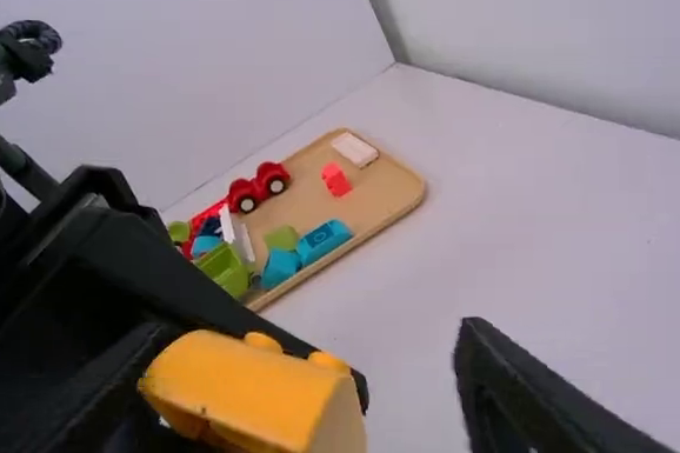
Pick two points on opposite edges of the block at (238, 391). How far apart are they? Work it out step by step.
Physical span ≈ 4.0 cm
Edge pixels: (140, 391), (357, 391)
Span in the image = 357 - 140 = 217 px
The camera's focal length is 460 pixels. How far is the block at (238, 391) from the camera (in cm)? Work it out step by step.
Depth = focal length * physical span / span in the image = 460 * 4.0 / 217 = 8.5 cm
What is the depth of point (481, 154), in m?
0.520
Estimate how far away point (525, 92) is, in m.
0.608
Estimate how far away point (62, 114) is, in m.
0.709
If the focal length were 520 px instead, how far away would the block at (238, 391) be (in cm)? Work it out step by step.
Depth = focal length * physical span / span in the image = 520 * 4.0 / 217 = 9.6 cm
